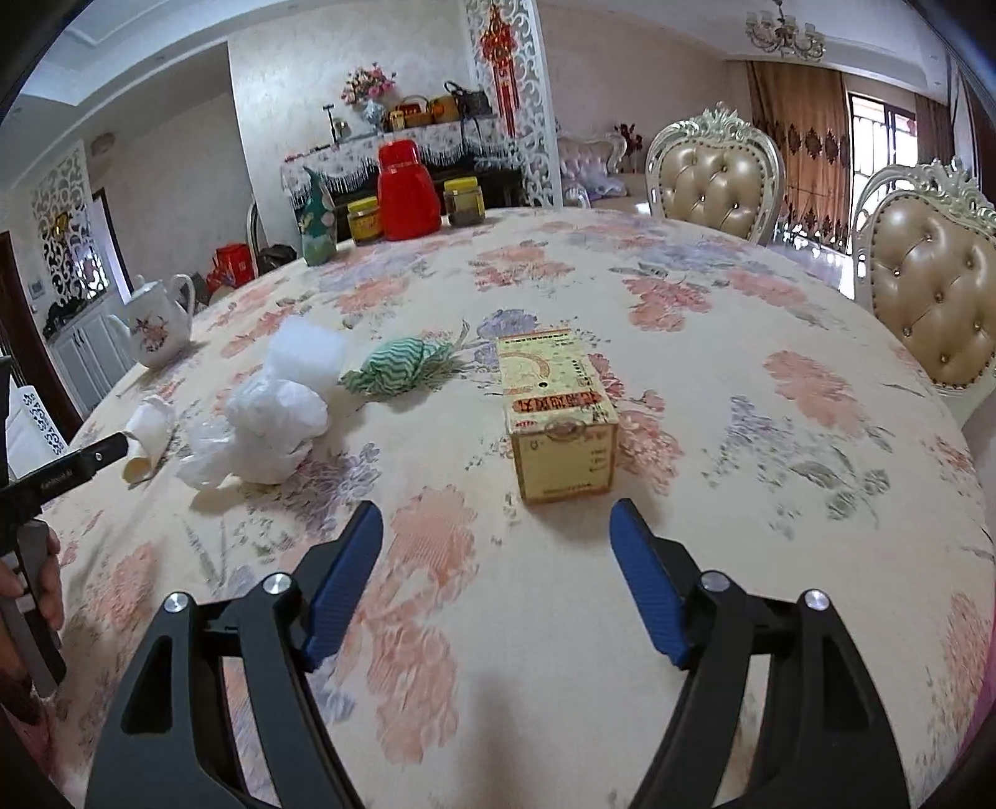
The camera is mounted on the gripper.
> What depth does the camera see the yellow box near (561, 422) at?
~17.0 centimeters
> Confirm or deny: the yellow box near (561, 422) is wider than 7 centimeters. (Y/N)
N
